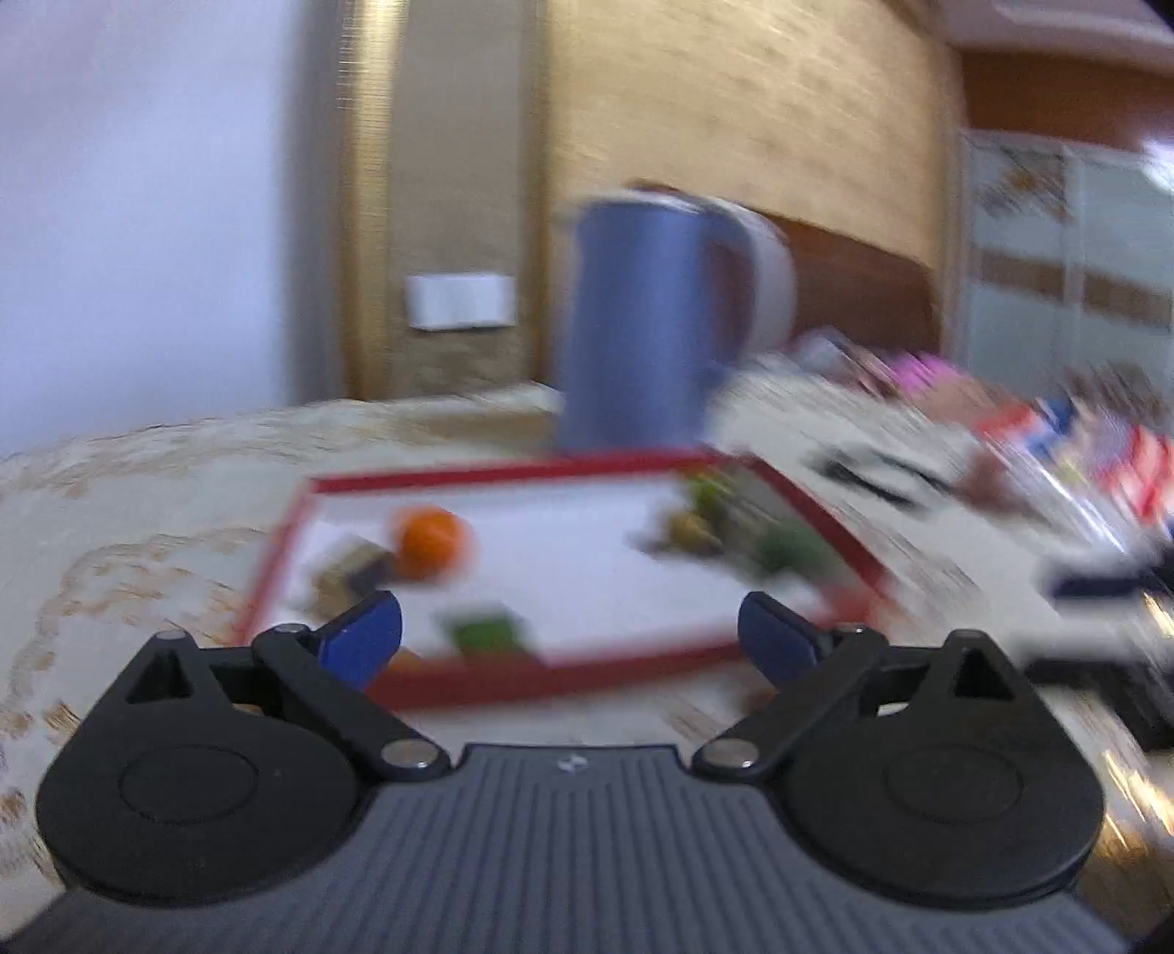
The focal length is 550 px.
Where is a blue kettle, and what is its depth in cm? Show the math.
Pixel: (682, 286)
Endpoints: (569, 318), (784, 340)
Apparent span = sqrt((784 - 569)**2 + (340 - 318)**2) = 216 px
Physical span ~ 18.2 cm
Distance from the camera = focal length * physical span / apparent span = 550 * 18.2 / 216 = 46.3 cm
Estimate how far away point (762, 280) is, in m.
0.397
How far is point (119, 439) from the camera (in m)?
0.503
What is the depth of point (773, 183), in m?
1.364
